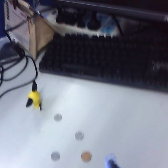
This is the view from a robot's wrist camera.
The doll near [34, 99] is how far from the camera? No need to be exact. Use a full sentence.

Along the camera's viewing axis, the doll near [34, 99] is 45 cm out.

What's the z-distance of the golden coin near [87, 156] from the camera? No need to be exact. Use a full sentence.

The golden coin near [87, 156] appears at a camera distance of 40 cm.

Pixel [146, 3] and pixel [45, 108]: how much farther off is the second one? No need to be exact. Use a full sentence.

Subtracting the depth of pixel [146, 3] from that of pixel [45, 108] gives 8 cm.

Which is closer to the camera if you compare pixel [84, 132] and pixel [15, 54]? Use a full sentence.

Between pixel [84, 132] and pixel [15, 54], the one that comes first in depth is pixel [84, 132].

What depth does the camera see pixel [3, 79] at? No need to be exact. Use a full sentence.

Pixel [3, 79] lies at roughly 57 cm from the camera.

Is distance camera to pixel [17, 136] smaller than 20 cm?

no

